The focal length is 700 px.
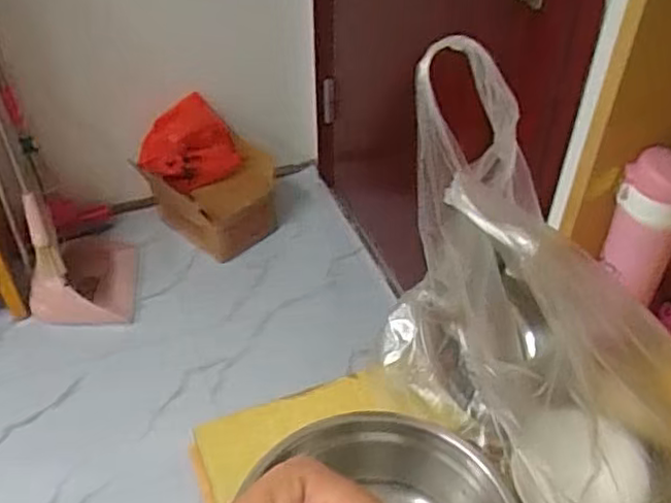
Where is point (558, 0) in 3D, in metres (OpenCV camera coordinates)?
(0.326, -0.367, 1.022)

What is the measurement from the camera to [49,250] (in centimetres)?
180.1

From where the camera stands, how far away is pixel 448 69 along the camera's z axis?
52.2 cm

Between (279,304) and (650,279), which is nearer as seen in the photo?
(650,279)

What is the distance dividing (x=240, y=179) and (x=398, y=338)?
4.601ft

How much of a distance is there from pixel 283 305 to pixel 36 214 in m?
0.64

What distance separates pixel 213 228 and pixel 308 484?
1771 millimetres

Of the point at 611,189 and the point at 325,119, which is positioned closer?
the point at 611,189

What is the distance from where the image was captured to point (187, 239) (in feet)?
6.80

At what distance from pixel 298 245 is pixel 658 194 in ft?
4.98

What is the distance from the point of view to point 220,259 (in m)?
2.06

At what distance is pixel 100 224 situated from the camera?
2085mm

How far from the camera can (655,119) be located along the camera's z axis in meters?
0.62

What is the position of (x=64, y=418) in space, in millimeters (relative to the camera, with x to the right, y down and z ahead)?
(-637, 396, 1674)

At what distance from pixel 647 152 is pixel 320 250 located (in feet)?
4.81

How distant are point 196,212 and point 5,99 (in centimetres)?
52.1

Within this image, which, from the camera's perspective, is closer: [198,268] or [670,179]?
[670,179]

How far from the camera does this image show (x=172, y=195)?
1953mm

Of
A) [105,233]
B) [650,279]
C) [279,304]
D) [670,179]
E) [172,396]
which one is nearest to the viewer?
[670,179]

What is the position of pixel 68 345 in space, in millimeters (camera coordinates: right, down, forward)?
(-694, 248, 1865)

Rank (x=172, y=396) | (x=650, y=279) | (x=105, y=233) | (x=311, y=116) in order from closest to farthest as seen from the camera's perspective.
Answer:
(x=650, y=279) → (x=172, y=396) → (x=105, y=233) → (x=311, y=116)

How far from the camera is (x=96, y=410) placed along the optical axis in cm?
167.2

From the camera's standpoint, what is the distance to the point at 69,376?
72.87 inches
